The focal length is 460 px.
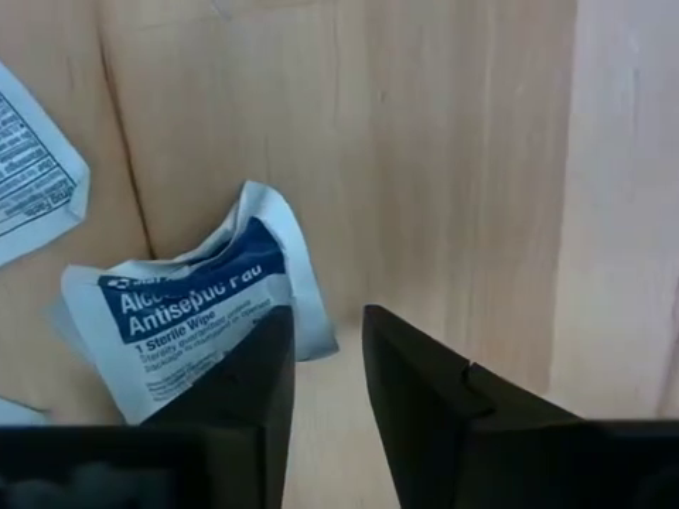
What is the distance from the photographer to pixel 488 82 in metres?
0.10

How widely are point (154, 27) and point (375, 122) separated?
0.153 ft

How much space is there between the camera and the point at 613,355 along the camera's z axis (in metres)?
0.13

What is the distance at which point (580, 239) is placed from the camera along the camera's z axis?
116 mm

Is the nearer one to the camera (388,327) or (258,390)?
(258,390)

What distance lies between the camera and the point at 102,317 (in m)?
0.10

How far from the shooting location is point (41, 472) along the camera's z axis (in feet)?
0.11

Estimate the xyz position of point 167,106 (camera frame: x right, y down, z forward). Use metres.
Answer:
(-0.034, -0.029, 0.087)

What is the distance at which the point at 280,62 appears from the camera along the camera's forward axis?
8.9 centimetres

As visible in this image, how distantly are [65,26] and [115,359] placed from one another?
0.07 metres

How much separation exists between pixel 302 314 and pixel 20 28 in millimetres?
80

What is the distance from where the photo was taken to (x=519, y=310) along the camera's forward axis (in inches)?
4.75

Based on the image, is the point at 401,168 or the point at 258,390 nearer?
the point at 258,390

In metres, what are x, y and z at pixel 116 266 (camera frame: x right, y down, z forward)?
(-0.049, 0.003, 0.096)

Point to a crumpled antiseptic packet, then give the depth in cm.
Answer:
(191, 318), 9.8 cm

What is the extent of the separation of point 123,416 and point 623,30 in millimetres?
143

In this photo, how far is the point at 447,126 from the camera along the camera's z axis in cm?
10.0

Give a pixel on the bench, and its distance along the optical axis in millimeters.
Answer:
[439, 156], 102 millimeters
